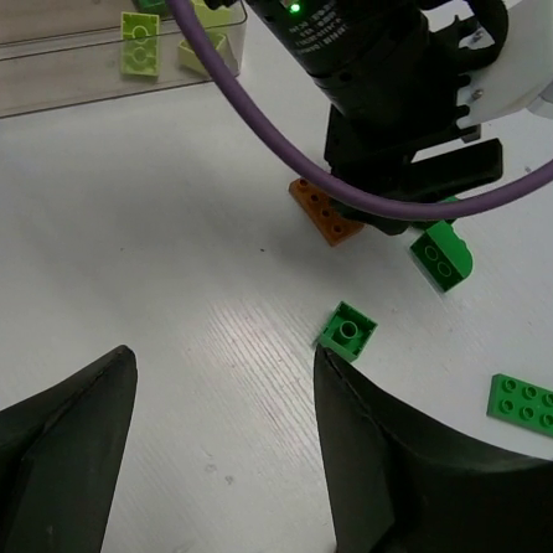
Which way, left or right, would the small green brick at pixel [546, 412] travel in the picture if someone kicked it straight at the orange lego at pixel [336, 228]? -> Left.
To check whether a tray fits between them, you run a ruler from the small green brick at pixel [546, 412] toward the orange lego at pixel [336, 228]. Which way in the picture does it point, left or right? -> Left.
